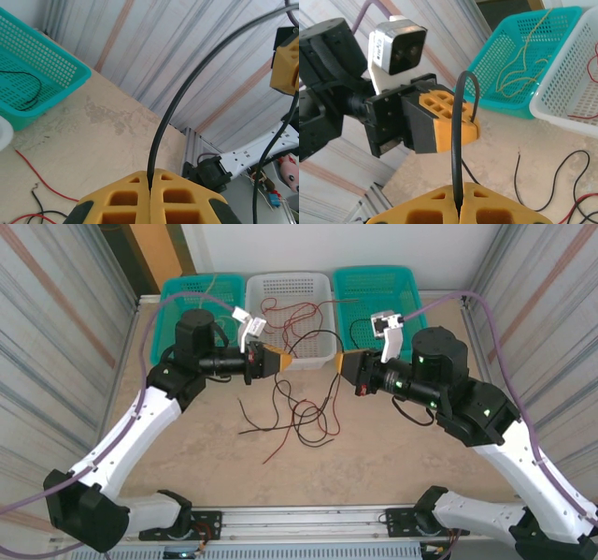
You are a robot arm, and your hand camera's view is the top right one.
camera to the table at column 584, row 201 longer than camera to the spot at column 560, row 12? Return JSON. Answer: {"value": false}
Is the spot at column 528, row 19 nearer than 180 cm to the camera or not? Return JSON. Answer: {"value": true}
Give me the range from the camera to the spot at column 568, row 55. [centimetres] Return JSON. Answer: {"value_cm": 53.2}
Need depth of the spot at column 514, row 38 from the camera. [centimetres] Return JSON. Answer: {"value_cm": 78.4}
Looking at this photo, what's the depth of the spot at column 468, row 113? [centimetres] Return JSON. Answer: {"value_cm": 22.2}
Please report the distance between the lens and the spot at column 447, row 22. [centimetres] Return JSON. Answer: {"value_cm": 85.5}
